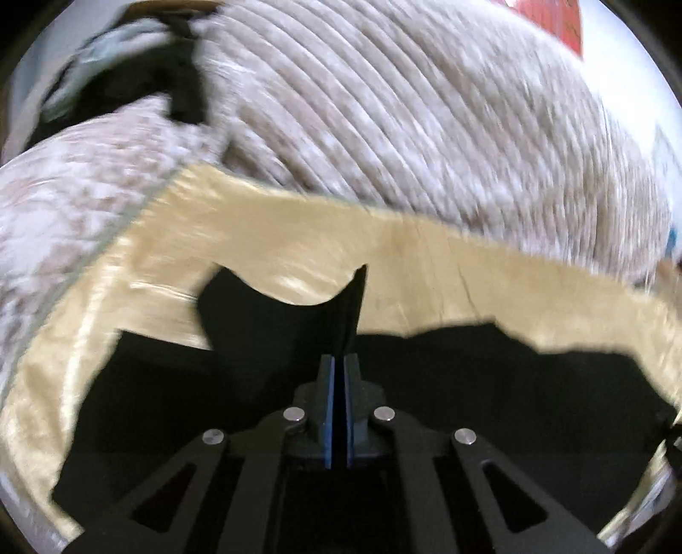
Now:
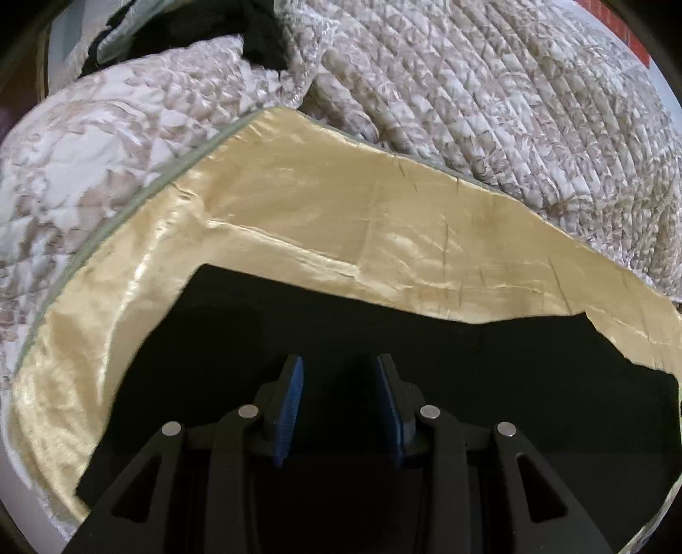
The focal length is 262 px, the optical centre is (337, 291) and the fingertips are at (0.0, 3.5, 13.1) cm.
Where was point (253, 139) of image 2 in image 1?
[173, 200]
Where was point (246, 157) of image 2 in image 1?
[167, 218]
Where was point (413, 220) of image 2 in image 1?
[313, 260]
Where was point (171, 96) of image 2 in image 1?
[98, 170]
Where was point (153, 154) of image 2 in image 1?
[90, 224]
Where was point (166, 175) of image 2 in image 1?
[100, 243]
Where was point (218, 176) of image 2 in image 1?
[143, 239]
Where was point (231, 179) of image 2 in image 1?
[154, 240]
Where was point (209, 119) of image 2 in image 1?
[135, 186]
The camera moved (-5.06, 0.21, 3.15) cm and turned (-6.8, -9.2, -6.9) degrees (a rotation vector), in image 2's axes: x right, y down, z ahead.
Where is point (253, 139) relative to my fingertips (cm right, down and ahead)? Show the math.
Match in image 1: (173, 200)
Lens distortion: too large to triangulate
Depth by eye ≈ 24.8 cm
Right of the camera ≈ -9.4 cm
Down from the camera ≈ -17.0 cm
Offset = (right, down, depth) - fingertips = (-9.4, -17.0, 24.8) - (0.0, 3.5, 13.1) = (-9.4, -20.5, 11.7) cm
Between the fingers? no
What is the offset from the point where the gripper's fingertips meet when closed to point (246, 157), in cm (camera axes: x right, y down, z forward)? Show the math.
Match in image 1: (167, 218)
Lens distortion: too large to triangulate
Depth by eye ≈ 23.2 cm
Right of the camera ≈ -9.3 cm
Down from the camera ≈ -13.8 cm
Offset = (right, down, depth) - fingertips = (-9.3, -13.8, 23.2) - (0.0, 3.5, 13.1) = (-9.3, -17.3, 10.1) cm
Between the fingers? no
